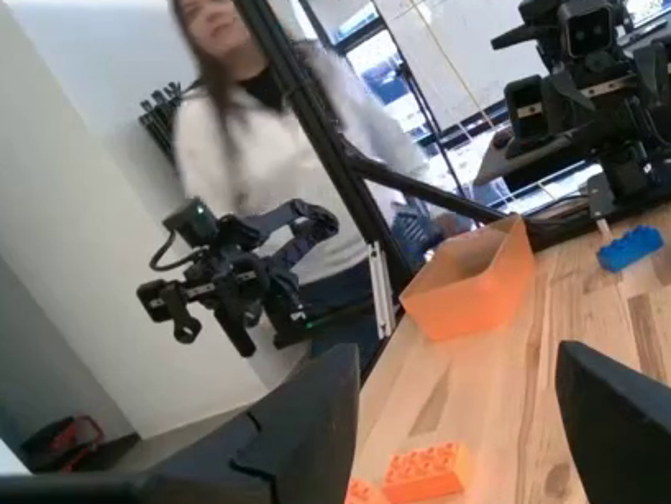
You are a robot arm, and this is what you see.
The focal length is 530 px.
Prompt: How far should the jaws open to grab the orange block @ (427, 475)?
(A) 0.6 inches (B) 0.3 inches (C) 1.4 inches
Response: (C) 1.4 inches

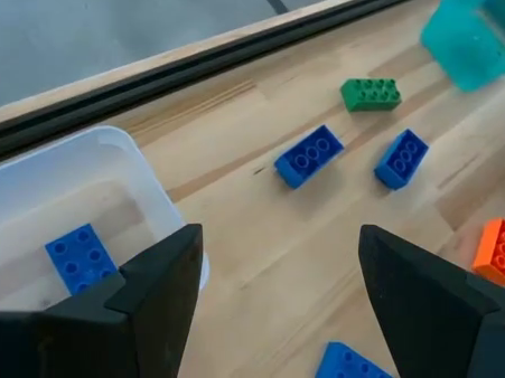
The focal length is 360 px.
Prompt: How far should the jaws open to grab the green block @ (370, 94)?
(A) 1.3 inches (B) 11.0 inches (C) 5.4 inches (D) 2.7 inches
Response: (A) 1.3 inches

